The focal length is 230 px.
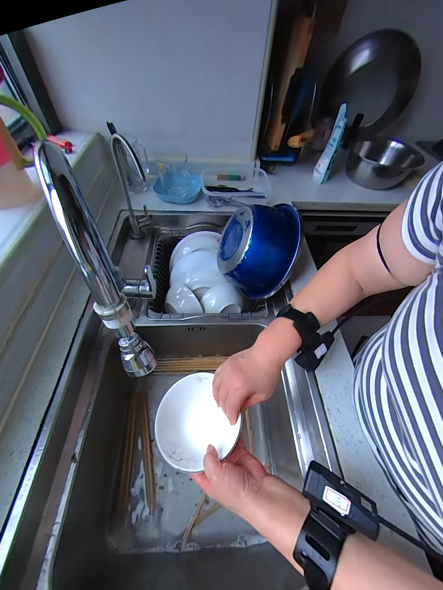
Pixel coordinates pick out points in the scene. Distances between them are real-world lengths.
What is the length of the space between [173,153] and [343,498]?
3.067ft

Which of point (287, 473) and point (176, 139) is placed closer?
point (287, 473)

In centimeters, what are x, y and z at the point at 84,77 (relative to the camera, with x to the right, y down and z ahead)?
(-35.1, -55.7, 57.7)

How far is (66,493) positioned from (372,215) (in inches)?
40.66

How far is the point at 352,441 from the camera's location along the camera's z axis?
0.34 metres

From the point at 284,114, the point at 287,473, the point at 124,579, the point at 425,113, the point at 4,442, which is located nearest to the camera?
the point at 4,442

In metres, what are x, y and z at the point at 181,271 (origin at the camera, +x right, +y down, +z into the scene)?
(-0.109, -0.064, 0.606)

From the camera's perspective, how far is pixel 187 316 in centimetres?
51.5

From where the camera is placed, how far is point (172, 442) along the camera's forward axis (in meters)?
0.35

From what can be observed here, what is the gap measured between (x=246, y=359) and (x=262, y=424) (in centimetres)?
30.9

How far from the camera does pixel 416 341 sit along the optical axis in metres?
0.19

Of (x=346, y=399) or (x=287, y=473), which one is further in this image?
(x=287, y=473)

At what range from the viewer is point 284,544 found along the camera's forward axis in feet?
0.77

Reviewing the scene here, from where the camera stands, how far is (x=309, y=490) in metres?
0.24

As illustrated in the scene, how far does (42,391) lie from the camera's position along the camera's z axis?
1.191 ft

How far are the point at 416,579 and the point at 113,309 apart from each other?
14.32 inches

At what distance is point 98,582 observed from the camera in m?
0.34

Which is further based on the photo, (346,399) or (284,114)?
(284,114)

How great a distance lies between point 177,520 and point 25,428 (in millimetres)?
342

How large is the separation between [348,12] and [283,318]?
1.03 m

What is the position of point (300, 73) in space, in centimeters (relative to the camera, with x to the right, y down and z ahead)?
(20.8, -58.7, 59.5)

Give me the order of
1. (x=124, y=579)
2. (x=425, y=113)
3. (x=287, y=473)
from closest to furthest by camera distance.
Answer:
1. (x=124, y=579)
2. (x=287, y=473)
3. (x=425, y=113)

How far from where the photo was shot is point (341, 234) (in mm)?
826
